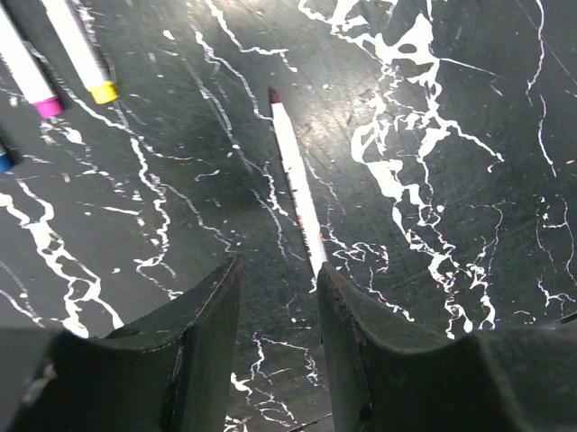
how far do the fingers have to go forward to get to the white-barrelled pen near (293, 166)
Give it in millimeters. About 57 millimeters.
